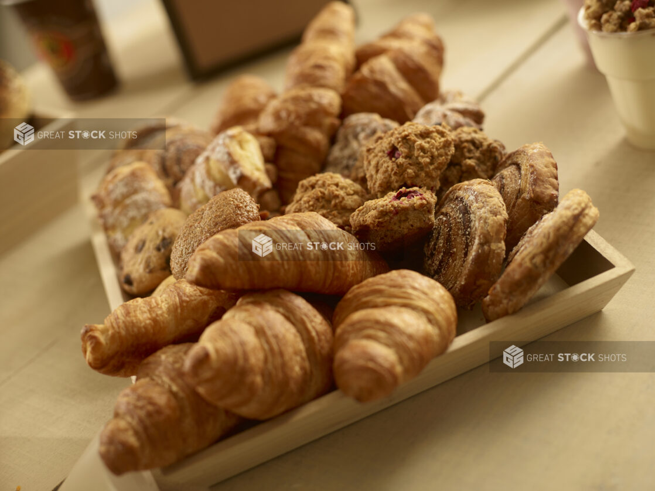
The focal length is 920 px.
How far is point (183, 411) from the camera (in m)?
0.56
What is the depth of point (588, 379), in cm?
60.4
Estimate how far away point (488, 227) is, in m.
0.61
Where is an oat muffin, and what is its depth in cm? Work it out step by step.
Location: (407, 158)
Edge pixels: (366, 174), (453, 140)
Span in the image = √((453 − 366)² + (174 − 140)²) = 93 px
Real span ≈ 6.8 cm
Distance from the camera = focal length × real span / span in the image = 920 × 6.8 / 93 = 67.3 cm
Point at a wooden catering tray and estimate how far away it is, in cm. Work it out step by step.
Location: (460, 358)
Edge pixels: (161, 472), (628, 275)
Span in the image = √((628 − 161)² + (472 − 275)²) = 507 px
Real span ≈ 33.2 cm
Distance from the camera = focal length × real span / span in the image = 920 × 33.2 / 507 = 60.2 cm
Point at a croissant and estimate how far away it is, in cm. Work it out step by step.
Location: (284, 256)
Edge pixels: (190, 261), (378, 256)
Span in the image = √((378 − 190)² + (261 − 256)²) = 188 px
Real span ≈ 12.4 cm
Distance from the camera = focal length × real span / span in the image = 920 × 12.4 / 188 = 60.7 cm
